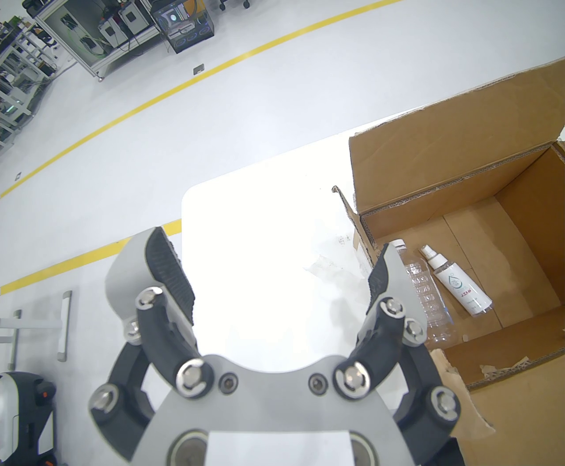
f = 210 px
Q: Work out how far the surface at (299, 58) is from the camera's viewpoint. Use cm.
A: 160.9
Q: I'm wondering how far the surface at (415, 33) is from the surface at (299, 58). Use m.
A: 0.867
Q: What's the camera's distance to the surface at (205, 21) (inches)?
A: 79.2
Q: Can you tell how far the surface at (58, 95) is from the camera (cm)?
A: 285.1
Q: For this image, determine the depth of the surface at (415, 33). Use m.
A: 1.404
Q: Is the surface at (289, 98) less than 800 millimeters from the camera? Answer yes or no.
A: no
